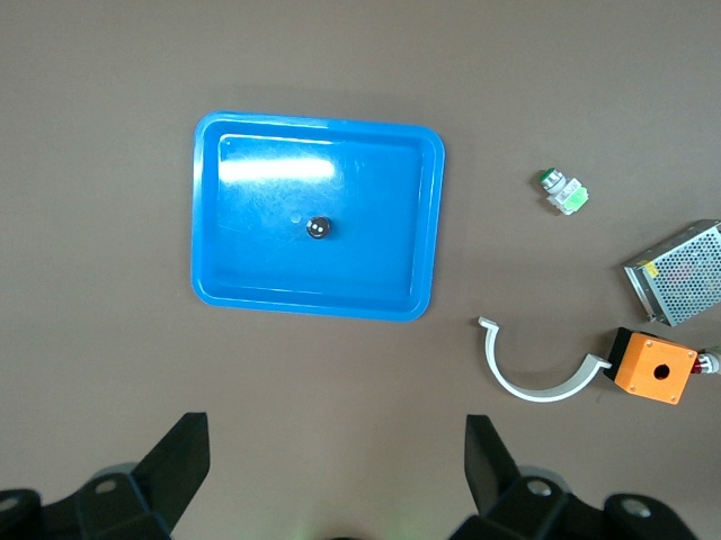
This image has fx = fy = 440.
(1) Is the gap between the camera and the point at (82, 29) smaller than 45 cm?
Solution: no
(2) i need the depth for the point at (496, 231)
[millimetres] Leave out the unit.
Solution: 614
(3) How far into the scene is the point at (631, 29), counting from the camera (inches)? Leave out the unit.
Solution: 22.4
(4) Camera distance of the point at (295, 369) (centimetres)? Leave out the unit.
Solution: 65.3
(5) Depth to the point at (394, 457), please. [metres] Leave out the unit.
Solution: 0.672
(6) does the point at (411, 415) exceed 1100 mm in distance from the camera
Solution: no
